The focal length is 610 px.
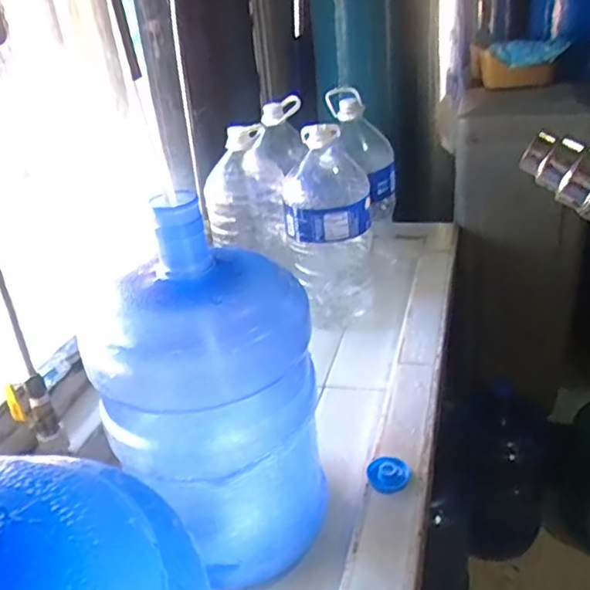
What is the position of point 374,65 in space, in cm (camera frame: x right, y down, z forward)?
(19.0, -54.6, 145.7)

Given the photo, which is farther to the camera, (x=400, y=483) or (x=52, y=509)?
(x=400, y=483)

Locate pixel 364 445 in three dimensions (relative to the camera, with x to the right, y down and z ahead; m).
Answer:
(0.106, 0.231, 0.937)

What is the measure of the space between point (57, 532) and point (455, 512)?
1339 millimetres

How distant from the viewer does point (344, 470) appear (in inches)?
35.79

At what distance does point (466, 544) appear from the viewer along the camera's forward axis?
1.489 metres

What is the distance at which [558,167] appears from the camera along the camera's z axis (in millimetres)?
313

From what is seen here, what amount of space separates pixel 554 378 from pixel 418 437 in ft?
2.790

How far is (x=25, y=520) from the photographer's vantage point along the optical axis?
0.303 metres

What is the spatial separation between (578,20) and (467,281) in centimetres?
56.8

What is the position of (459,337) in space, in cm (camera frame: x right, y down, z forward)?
(40.9, 10.6, 152.1)

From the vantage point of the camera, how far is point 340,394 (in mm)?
1047

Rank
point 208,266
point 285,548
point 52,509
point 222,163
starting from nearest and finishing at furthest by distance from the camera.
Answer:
point 52,509 < point 208,266 < point 285,548 < point 222,163

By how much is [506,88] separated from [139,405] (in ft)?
3.350

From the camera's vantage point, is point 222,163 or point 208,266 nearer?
point 208,266

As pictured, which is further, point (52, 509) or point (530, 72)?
point (530, 72)

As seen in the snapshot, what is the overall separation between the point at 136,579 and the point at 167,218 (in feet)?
1.299

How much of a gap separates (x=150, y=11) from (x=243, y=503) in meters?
1.009

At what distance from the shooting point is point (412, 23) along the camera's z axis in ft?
4.626

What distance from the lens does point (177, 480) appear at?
644mm

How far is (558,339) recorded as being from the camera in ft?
4.798

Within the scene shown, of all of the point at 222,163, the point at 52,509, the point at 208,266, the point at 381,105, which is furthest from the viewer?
the point at 381,105

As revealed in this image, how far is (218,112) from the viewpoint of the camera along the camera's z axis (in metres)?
1.807
